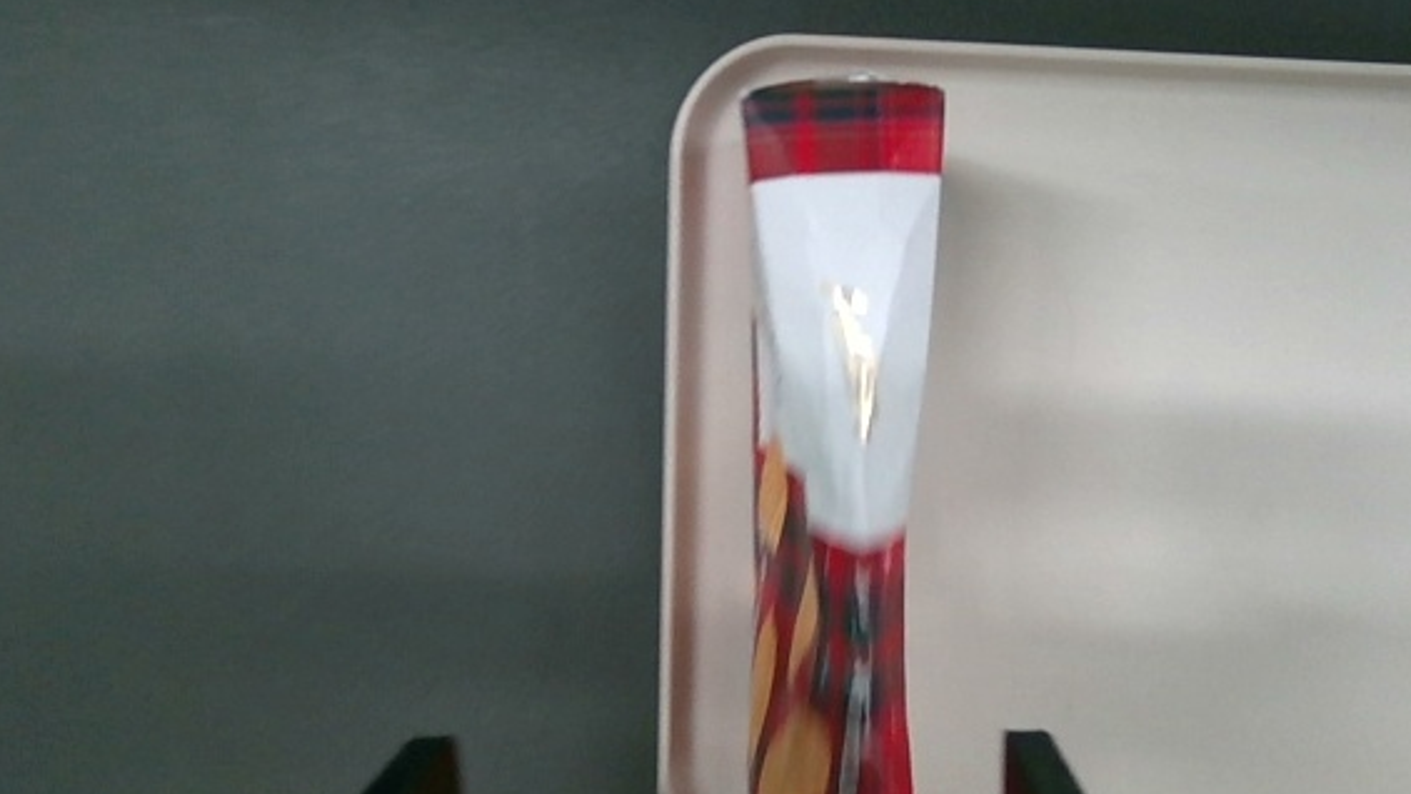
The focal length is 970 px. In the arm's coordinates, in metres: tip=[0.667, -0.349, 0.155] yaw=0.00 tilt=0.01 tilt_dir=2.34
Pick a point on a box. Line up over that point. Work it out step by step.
Box: pixel (840, 575)
Spot straight below the gripper: (744, 626)
Offset right in the picture ≈ 0.021 m
Offset up in the picture ≈ 0.018 m
Picture right, in the arm's axes = (cos(yaw), sin(yaw)) = (cos(0.00), sin(0.00)) = (1.000, 0.000)
Picture up, in the arm's axes = (-sin(yaw), cos(yaw)) = (0.000, 1.000)
Move = offset right × picture right + offset up × picture up = 0.021 × (1.000, 0.000) + 0.018 × (0.000, 1.000) = (0.021, 0.018) m
Goal = tip + move = (0.667, -0.349) + (0.021, 0.018) = (0.688, -0.331) m
Length of the move = √(0.021² + 0.018²) = 0.028 m
Lined up before the move (within 0.02 m)? 0.028 ≥ 0.02, so no
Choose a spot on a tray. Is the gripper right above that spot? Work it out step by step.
Tray: pixel (1239, 450)
Spot straight below the gripper: (744, 626)
Offset right in the picture ≈ 0.149 m
Offset up in the picture ≈ 0.025 m
Picture right, in the arm's axes = (cos(yaw), sin(yaw)) = (cos(0.00), sin(0.00)) = (1.000, 0.000)
Picture up, in the arm's axes = (-sin(yaw), cos(yaw)) = (0.000, 1.000)
Move = offset right × picture right + offset up × picture up = 0.149 × (1.000, 0.000) + 0.025 × (0.000, 1.000) = (0.149, 0.025) m
Goal = tip + move = (0.667, -0.349) + (0.149, 0.025) = (0.816, -0.324) m
Length of the move = √(0.149² + 0.025²) = 0.151 m
Lined up (within 0.02 m)? 0.151 ≥ 0.02, so no
